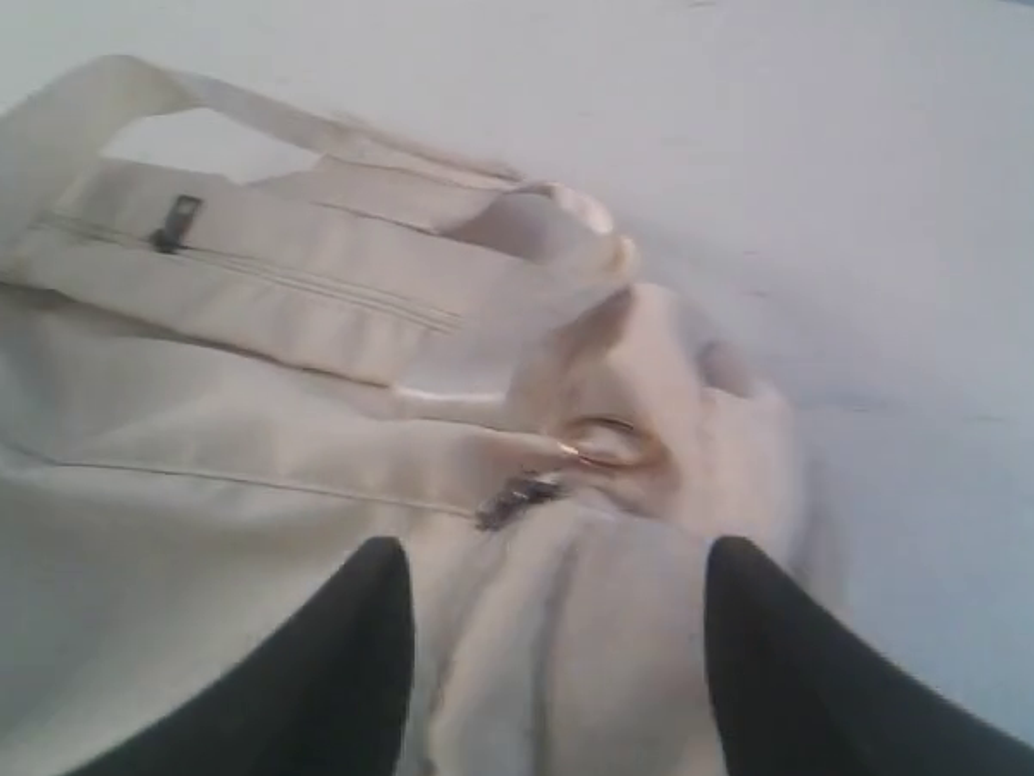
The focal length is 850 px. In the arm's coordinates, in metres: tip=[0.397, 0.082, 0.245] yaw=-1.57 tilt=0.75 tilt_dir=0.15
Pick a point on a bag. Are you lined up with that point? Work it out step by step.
Bag: pixel (238, 327)
Where the gripper would land if lowered vertically: (615, 687)
Offset right in the picture ≈ -0.146 m
Offset up in the picture ≈ 0.131 m
Picture right, in the arm's axes = (cos(yaw), sin(yaw)) = (cos(-1.57), sin(-1.57)) = (0.001, -1.000)
Picture up, in the arm's axes = (-sin(yaw), cos(yaw)) = (1.000, 0.001)
Move = offset right * picture right + offset up * picture up = -0.146 * (0.001, -1.000) + 0.131 * (1.000, 0.001) = (0.131, 0.146) m
New position = tip + move = (0.397, 0.082) + (0.131, 0.146) = (0.528, 0.228) m
Length of the move = sqrt(0.131^2 + 0.146^2) = 0.196 m
Lined up (within 0.02 m)? 0.196 >= 0.02, so no
